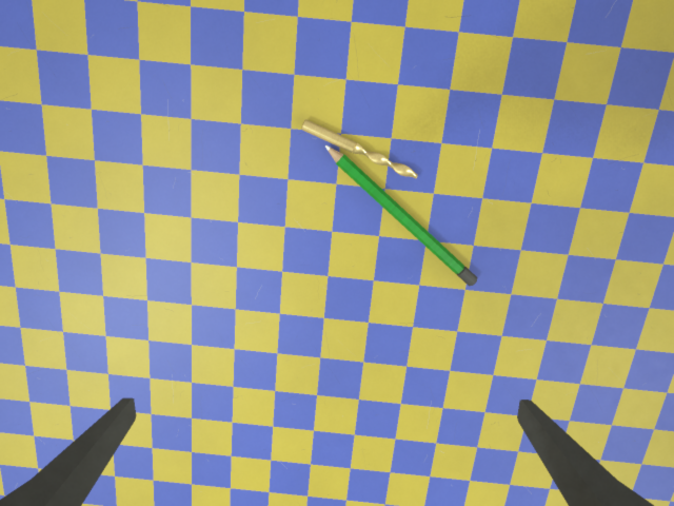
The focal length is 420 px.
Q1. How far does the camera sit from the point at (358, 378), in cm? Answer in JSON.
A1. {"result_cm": 27.2}

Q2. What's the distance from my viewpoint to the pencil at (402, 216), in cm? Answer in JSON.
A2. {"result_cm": 23.5}

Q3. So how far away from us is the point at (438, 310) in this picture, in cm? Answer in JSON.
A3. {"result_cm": 25.7}

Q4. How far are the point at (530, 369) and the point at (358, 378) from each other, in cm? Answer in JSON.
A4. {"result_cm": 10.8}

